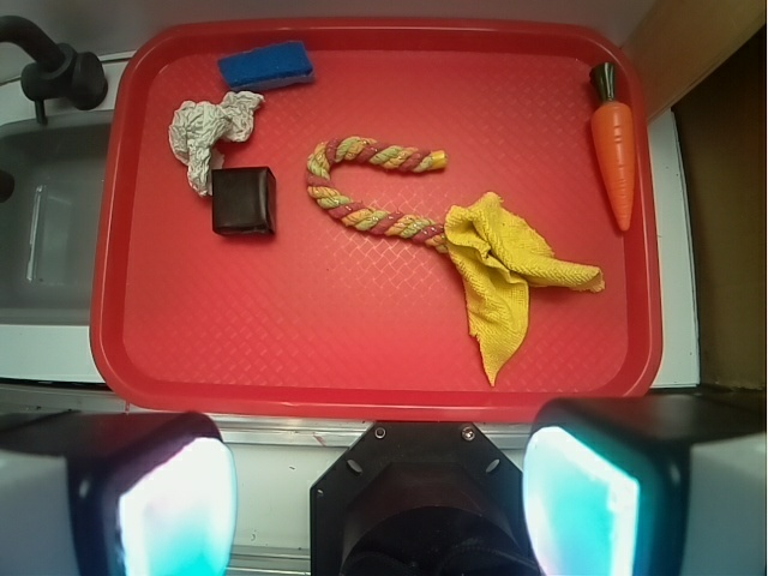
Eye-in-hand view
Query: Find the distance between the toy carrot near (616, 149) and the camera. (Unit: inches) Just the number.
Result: 11.8
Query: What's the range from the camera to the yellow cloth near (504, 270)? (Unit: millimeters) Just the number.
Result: 283
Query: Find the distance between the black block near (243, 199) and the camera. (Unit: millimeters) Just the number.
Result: 298
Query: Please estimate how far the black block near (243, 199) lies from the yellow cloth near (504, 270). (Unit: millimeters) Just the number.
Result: 201
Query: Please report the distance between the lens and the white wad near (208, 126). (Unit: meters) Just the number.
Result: 0.301
